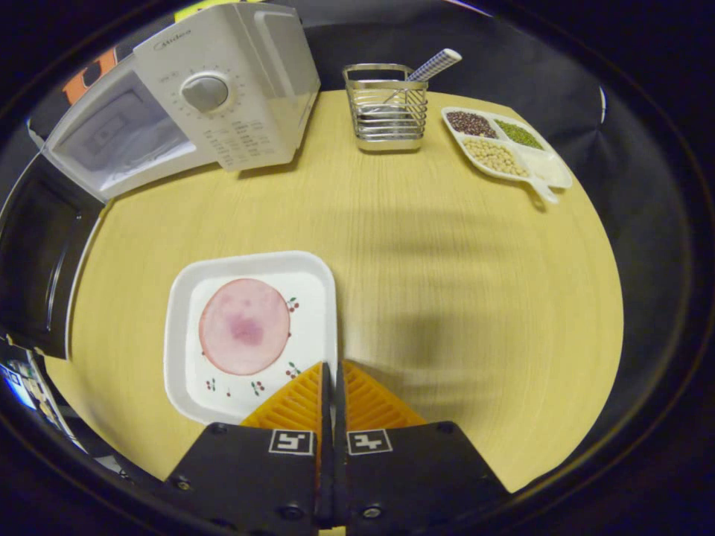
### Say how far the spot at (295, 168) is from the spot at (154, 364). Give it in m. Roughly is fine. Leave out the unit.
0.28

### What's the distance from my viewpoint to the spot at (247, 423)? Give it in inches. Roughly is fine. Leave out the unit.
3

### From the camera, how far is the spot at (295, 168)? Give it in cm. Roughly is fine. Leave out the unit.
23

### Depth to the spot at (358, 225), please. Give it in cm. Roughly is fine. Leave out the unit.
20

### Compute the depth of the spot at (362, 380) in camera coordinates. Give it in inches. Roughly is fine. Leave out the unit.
5

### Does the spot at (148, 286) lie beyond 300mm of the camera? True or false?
False

